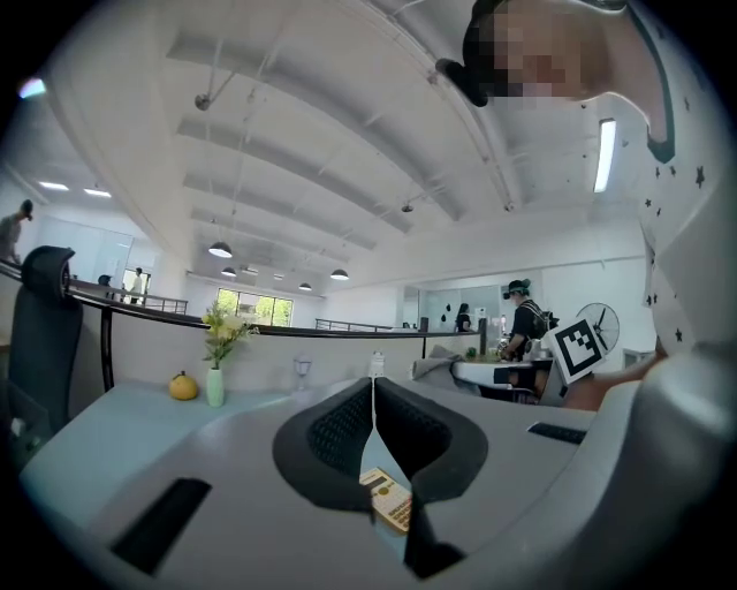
The point at (332, 292) has a depth from the camera of 5.96 m.
The point at (361, 349) has a depth from the camera of 0.93 m.
The point at (245, 148) has a depth from the camera of 2.00 m.
The point at (279, 349) has a depth from the camera of 0.66 m.
The point at (213, 247) has a depth from the camera of 2.70 m.
The point at (271, 322) has a depth from the camera of 4.93 m.
The depth of the point at (327, 176) is 2.99 m.
